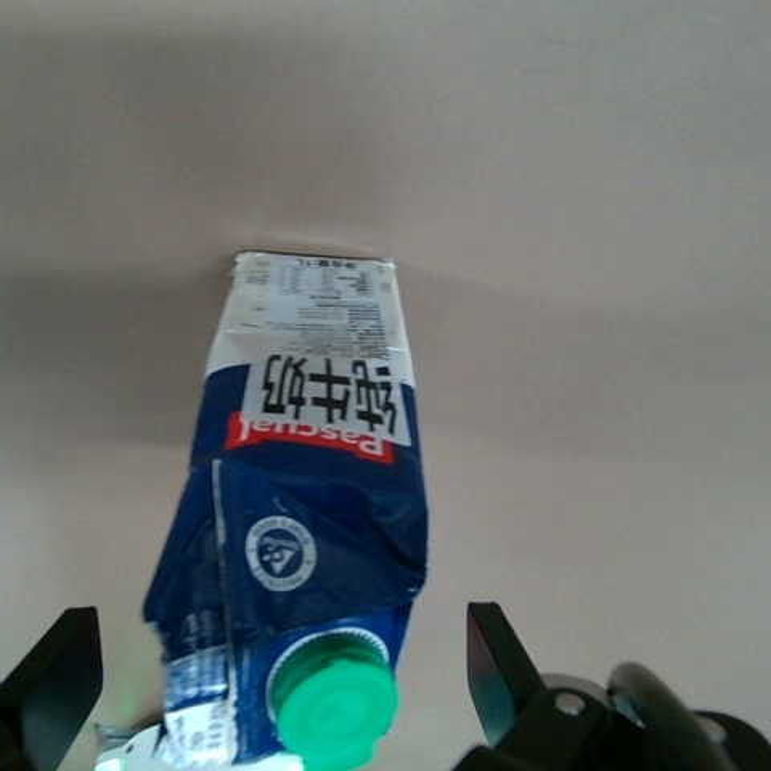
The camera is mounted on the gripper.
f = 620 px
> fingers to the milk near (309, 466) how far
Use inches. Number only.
1.6
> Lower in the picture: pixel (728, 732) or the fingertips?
pixel (728, 732)
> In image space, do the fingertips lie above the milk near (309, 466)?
no
